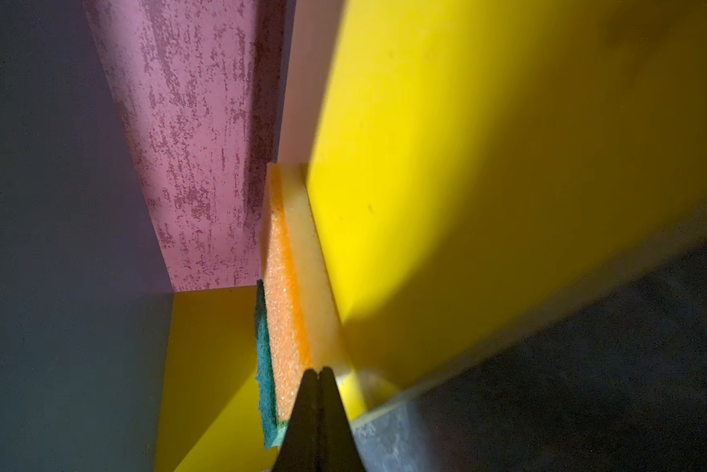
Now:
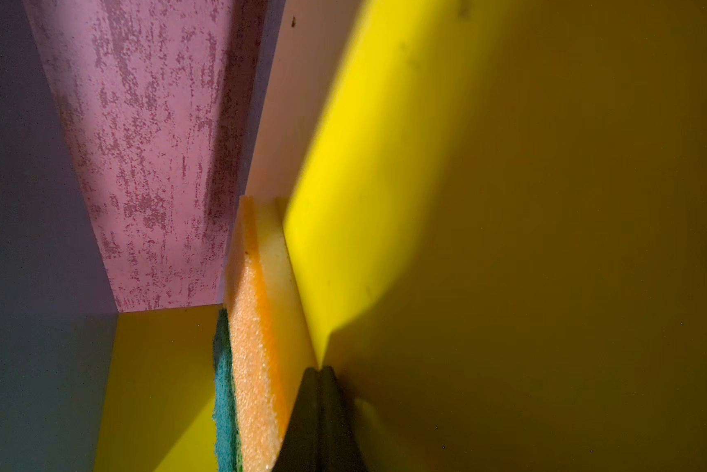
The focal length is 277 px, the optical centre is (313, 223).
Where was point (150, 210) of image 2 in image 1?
[196, 201]
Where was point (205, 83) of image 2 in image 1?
[237, 76]
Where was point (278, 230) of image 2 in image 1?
[302, 191]
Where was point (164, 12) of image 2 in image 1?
[198, 13]
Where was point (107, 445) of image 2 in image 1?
[170, 403]
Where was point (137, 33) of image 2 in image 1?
[176, 36]
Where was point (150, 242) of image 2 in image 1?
[198, 232]
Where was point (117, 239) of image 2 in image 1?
[171, 230]
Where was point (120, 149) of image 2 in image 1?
[168, 145]
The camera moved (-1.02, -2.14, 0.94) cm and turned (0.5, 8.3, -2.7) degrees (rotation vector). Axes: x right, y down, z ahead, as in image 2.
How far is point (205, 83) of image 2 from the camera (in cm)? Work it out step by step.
Same point in image 1: (237, 76)
Lens distortion: small, but non-square pixels can throw off triangulation
Depth ≈ 30.3 cm
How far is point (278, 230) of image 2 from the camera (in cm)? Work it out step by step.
Same point in image 1: (302, 191)
Lens distortion: small
Without the rotation = (302, 191) rotated by (-0.5, -8.3, 2.7) degrees = (263, 192)
Parallax in y = 192 − 230 = -38 px
Pixels from centre = 192 − 223 = -31 px
Depth = (focal length × move down − pixels from centre × move ahead) ÷ parallax = (277 × (-2.14) − (-31) × 0.94) ÷ (-38) = (-592.78 − (-29.14)) ÷ (-38) = -563.64 ÷ (-38) = 14.8 cm
